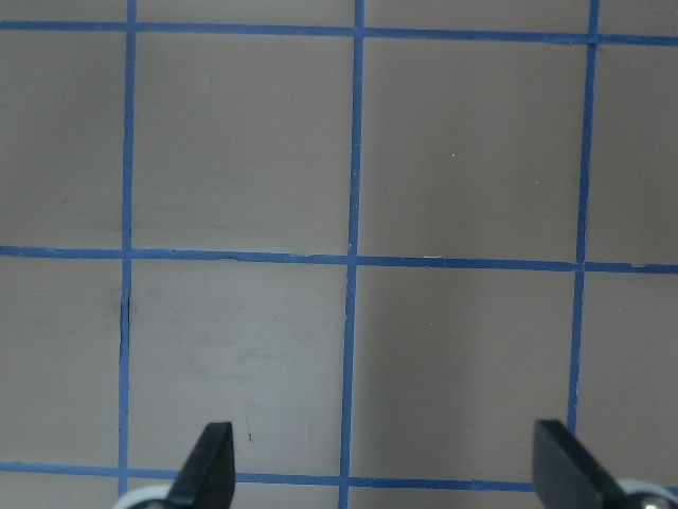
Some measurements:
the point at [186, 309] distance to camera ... 52.4 centimetres
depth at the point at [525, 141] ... 51.4 centimetres
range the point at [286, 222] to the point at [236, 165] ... 7.9 centimetres
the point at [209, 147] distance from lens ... 51.9 centimetres
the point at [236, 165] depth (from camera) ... 51.9 centimetres
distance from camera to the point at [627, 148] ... 51.2 centimetres
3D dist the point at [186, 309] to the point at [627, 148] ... 49.5 centimetres
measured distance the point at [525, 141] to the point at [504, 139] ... 2.2 centimetres
